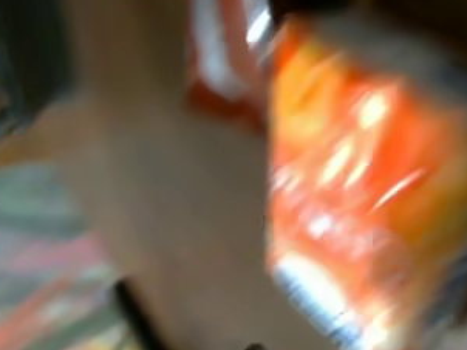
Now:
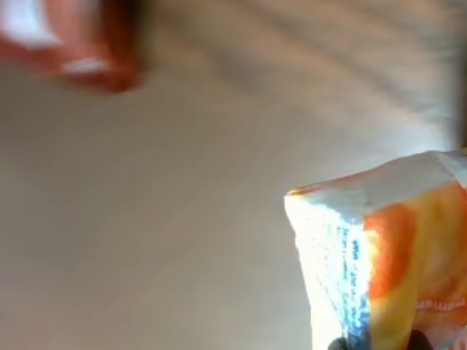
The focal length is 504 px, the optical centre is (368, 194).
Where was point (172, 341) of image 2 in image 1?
out of view
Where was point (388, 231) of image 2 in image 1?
moved
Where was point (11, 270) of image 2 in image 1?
[197, 238]
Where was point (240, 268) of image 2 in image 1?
hidden
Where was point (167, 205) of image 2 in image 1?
hidden
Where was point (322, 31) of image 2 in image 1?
out of view
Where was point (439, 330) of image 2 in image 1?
moved
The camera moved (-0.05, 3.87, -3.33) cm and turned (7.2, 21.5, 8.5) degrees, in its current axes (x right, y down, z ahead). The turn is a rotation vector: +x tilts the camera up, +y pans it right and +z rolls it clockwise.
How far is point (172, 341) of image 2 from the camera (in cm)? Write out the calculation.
Match in image 1: out of view, so can't triangulate
Depth ≈ 21.4 cm
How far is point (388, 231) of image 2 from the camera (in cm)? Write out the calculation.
Match in image 1: it moved, so can't triangulate
Depth ≈ 7.7 cm
